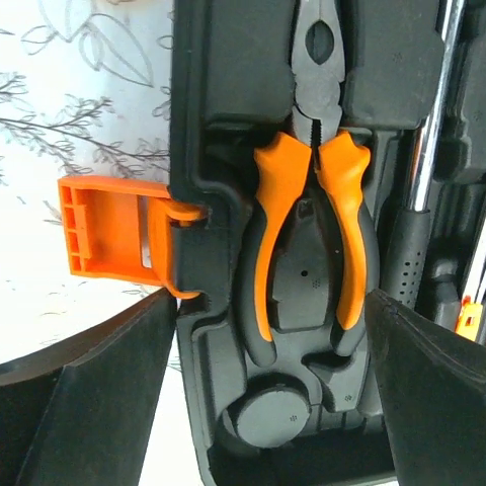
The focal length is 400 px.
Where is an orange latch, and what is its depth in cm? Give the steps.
Pixel: (117, 220)
Endpoints: (123, 280), (135, 180)
Apparent size = sqrt((135 - 123)^2 + (280 - 180)^2) = 101 px
Actual size: about 3.6 cm
Distance = focal length * actual size / apparent size = 400 * 3.6 / 101 = 14.3 cm
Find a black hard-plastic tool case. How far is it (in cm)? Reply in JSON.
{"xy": [307, 419], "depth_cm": 18.3}
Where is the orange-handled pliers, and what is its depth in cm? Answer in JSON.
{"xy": [284, 161], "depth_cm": 12.8}
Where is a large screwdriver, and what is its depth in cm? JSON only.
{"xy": [403, 262], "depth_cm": 15.9}
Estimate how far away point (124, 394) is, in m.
0.099
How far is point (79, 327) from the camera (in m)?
0.161
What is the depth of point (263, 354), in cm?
15.4
